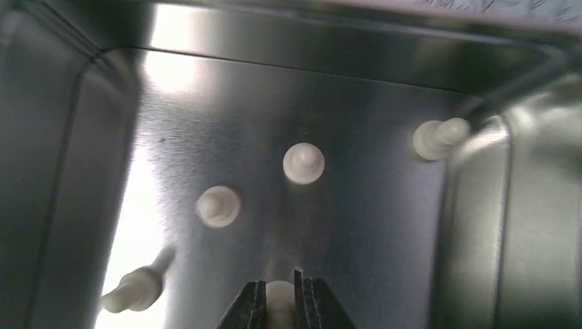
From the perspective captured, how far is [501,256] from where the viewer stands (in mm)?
135

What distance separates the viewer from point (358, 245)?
0.138 metres

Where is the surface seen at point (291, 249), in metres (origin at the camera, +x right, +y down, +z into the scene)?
(0.000, 0.034, 0.137)

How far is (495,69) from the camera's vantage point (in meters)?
0.119

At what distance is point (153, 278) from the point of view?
0.132 metres

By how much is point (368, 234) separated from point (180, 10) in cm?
10.6

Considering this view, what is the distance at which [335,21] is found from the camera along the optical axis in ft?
0.348

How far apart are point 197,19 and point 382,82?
0.076 m

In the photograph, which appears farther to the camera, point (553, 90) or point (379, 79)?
point (379, 79)

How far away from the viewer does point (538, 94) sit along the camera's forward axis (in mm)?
119

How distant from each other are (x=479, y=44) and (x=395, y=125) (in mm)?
45

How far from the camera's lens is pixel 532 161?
12.7 cm

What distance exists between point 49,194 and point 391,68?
0.143 metres

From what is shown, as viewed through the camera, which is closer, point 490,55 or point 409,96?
point 490,55

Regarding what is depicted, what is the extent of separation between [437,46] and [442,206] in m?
0.063

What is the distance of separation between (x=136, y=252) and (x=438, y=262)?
0.395 ft

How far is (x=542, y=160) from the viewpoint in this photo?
0.400 ft

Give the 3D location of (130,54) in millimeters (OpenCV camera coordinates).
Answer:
(-69, -47, 147)

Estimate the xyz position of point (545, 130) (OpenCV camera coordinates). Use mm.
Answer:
(87, -12, 122)

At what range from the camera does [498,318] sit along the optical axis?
13.1 cm

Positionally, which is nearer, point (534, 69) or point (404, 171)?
point (534, 69)
